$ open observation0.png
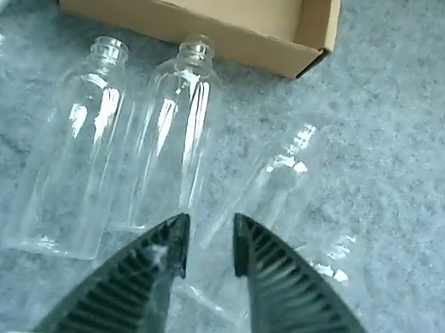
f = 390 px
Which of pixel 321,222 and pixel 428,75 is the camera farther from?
The farther one is pixel 428,75.
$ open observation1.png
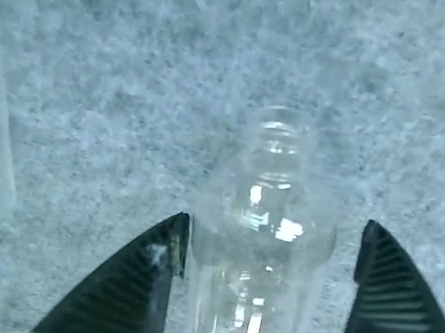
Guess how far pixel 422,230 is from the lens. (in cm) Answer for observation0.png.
Somewhere near 25.1 cm.
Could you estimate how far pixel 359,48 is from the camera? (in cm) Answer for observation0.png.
I'd say 26.5 cm.
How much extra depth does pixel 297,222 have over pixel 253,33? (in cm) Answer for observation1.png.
by 2.1 cm
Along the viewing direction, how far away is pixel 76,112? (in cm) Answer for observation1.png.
The camera is 12.7 cm from pixel 76,112.
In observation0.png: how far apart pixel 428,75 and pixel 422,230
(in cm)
It comes to 11.1 cm.
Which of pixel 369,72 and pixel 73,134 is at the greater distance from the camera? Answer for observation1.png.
Pixel 73,134 is further.
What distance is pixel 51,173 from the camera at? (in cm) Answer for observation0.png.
Roughly 20.1 cm from the viewpoint.
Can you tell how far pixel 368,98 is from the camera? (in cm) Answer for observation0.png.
Approximately 25.9 cm.
